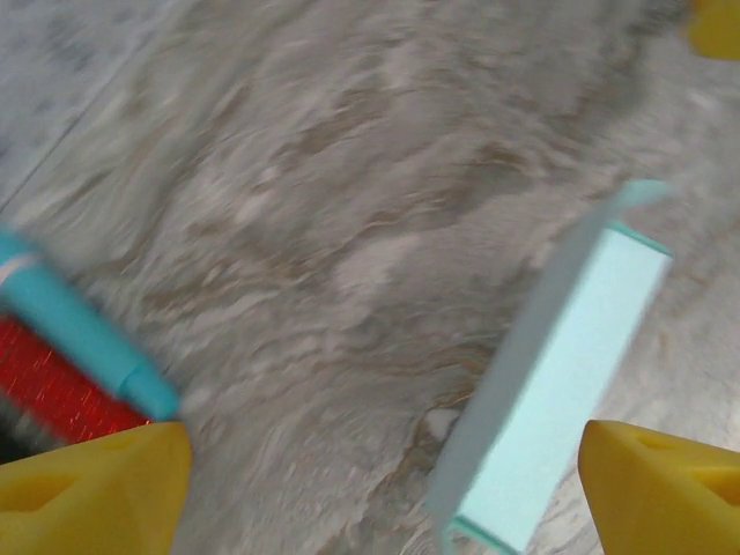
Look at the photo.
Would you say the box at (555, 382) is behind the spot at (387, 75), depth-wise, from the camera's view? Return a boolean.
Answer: False
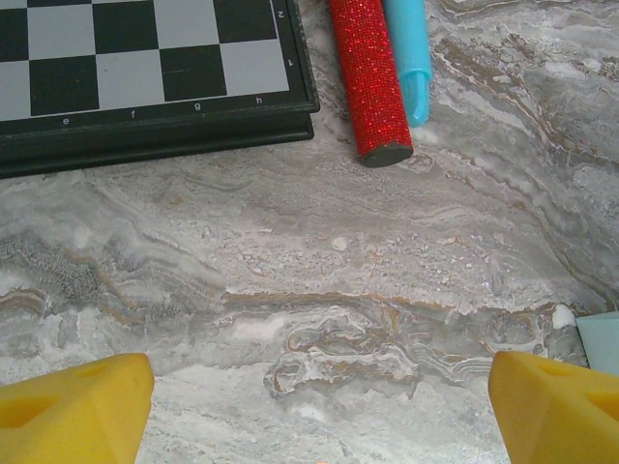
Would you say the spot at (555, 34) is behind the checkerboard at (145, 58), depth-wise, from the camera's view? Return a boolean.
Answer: True
